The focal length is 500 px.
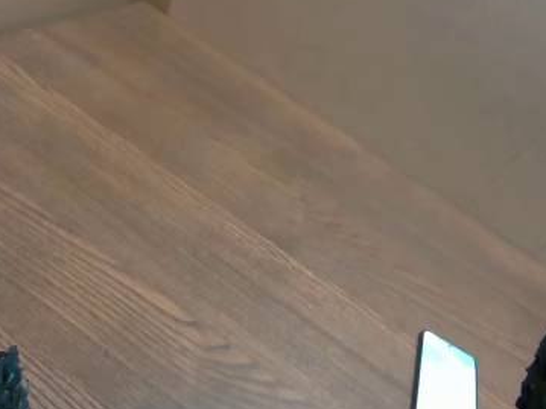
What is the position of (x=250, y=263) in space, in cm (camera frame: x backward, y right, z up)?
(-57.0, -2.7, -6.8)

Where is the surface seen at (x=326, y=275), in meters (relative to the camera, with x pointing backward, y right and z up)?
(-0.611, 0.065, -0.088)

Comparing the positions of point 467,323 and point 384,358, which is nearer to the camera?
point 384,358

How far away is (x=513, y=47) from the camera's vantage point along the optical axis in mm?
756

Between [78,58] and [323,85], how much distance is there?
0.412m

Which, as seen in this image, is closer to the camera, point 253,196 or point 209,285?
point 209,285

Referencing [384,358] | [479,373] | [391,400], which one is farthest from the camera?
[479,373]

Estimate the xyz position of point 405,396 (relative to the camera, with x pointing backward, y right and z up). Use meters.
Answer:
(-0.529, 0.141, -0.205)

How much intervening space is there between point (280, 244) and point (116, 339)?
24.6cm

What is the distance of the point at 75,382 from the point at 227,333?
0.491 ft

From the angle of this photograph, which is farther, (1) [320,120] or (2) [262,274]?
(1) [320,120]

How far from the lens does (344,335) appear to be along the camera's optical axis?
0.553m

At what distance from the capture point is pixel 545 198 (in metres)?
0.836

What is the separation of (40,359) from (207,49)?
66.2 cm

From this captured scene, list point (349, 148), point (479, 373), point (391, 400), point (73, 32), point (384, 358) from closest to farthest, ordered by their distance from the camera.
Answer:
point (391, 400), point (384, 358), point (479, 373), point (73, 32), point (349, 148)

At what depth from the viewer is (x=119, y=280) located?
0.476 metres

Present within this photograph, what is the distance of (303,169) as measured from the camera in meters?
0.759

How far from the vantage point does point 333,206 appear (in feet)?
2.383

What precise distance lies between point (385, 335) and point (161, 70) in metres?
0.522

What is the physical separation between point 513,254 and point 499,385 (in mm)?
317

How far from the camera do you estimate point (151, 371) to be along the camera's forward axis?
425 millimetres

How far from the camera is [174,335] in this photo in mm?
460

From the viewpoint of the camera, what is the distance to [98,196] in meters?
0.541
